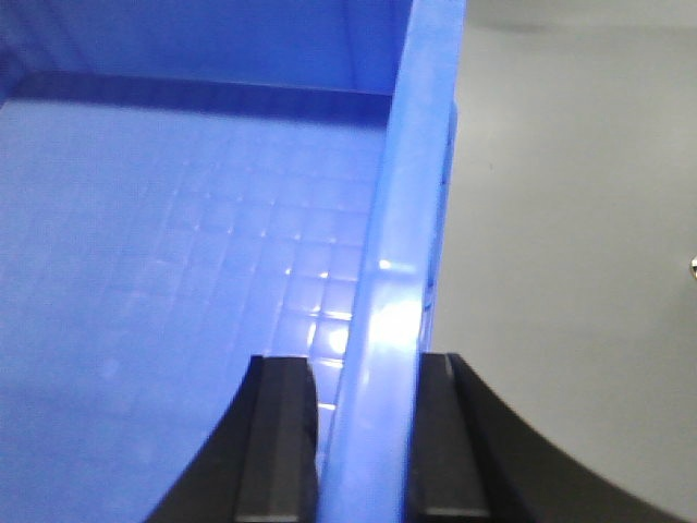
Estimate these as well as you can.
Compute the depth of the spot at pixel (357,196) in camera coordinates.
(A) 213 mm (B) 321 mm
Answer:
B
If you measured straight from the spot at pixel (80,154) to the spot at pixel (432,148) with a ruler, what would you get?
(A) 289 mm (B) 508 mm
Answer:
A
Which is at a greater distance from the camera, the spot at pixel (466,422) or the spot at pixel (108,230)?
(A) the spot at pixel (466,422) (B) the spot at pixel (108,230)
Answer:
B
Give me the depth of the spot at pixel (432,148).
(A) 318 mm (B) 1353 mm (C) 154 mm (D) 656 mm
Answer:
C
